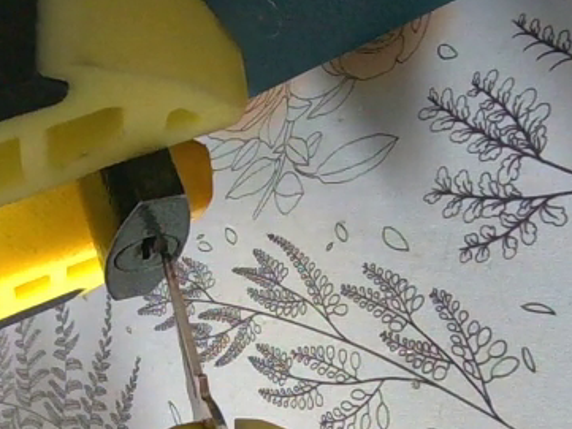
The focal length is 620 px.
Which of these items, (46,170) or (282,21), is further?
(282,21)

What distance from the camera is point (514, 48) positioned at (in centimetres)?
11.3

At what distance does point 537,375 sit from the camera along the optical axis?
10.0 cm

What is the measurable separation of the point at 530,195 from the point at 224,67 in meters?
0.054

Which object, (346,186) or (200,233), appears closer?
(346,186)

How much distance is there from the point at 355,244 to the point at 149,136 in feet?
0.187

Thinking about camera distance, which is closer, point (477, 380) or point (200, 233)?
point (477, 380)

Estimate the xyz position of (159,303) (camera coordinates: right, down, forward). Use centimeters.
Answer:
(-3.6, 2.5, 17.1)

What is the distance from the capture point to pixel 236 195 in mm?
157

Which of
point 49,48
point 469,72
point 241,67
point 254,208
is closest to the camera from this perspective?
point 49,48

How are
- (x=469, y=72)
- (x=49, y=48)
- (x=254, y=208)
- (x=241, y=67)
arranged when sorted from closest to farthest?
(x=49, y=48)
(x=241, y=67)
(x=469, y=72)
(x=254, y=208)

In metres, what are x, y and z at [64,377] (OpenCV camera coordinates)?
(-0.075, 0.055, 0.200)

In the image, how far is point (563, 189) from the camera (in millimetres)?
103

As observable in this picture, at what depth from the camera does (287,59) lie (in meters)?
0.127

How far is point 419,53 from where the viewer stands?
12.7 centimetres

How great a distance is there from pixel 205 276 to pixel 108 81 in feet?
0.308

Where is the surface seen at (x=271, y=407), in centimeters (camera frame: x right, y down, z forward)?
(-0.3, 4.2, 13.5)

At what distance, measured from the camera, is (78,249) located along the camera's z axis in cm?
10.5

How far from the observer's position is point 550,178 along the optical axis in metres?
0.104

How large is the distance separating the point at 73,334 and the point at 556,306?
0.154 meters

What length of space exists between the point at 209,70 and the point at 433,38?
0.056 metres

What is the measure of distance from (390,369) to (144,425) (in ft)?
0.263

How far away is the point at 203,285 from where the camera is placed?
0.521 feet
